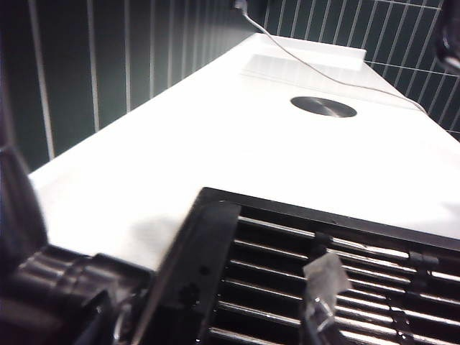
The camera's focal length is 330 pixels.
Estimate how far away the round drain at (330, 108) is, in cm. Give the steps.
Physical size ≈ 16.8 cm
Endpoints: (290, 100), (356, 113)
Apparent size = sqrt((356 - 290)^2 + (113 - 100)^2) = 67 px
Distance from the camera = focal length * physical size / apparent size = 330 * 16.8 / 67 = 82.7 cm
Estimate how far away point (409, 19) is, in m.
1.632
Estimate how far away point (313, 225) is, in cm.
36.7
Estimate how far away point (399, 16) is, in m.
1.635
